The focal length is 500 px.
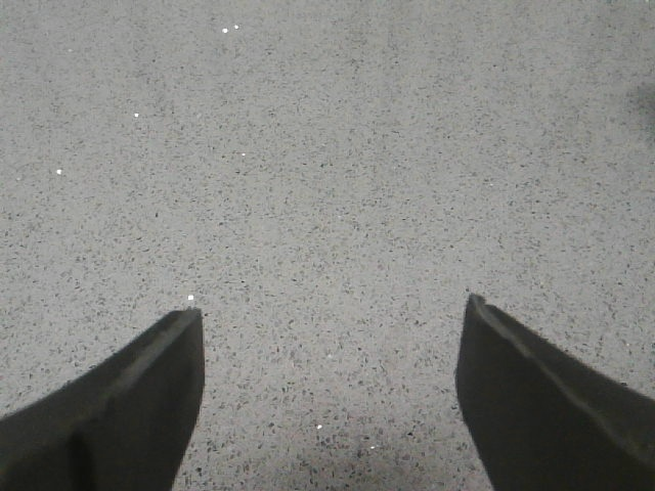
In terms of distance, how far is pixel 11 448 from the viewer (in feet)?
0.204

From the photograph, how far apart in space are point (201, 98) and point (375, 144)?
0.159 meters

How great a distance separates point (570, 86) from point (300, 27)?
9.95 inches

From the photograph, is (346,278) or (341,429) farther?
(346,278)

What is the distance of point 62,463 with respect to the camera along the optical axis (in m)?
0.064

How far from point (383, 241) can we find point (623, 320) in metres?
0.153

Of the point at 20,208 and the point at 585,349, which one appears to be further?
the point at 20,208

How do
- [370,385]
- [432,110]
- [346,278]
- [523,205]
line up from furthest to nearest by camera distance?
[432,110]
[523,205]
[346,278]
[370,385]

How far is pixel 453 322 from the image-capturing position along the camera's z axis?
1.008 ft

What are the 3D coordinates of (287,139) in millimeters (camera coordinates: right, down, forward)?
(-33, -67, 404)

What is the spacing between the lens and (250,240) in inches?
13.71

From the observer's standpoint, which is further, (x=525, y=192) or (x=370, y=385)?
(x=525, y=192)

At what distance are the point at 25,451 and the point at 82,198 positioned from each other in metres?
0.350

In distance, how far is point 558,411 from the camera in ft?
0.260

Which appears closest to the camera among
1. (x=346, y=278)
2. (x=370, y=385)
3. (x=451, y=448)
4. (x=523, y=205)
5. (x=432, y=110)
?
(x=451, y=448)

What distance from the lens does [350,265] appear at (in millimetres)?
334

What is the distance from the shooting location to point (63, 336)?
312 mm

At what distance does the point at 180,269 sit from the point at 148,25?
0.295 meters

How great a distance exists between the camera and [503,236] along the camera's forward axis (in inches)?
13.48

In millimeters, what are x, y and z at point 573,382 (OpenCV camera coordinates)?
(39, 25, 80)

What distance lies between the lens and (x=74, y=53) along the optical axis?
0.481 metres

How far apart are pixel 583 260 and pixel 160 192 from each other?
0.300m

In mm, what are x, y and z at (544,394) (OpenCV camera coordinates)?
(36, 28, 83)
